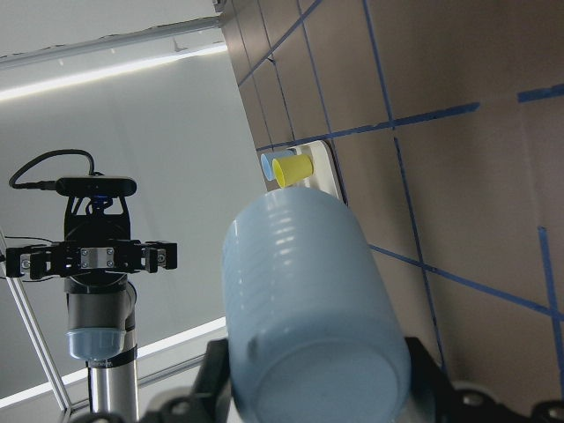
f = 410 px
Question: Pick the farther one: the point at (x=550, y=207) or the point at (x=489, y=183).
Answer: The point at (x=489, y=183).

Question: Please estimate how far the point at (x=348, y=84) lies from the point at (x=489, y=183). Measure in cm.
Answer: Around 33.8 centimeters, point to point.

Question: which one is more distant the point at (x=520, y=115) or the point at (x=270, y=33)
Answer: The point at (x=270, y=33) lies farther out.

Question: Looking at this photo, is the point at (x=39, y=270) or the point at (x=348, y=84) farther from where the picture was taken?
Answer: Farther: the point at (x=348, y=84)

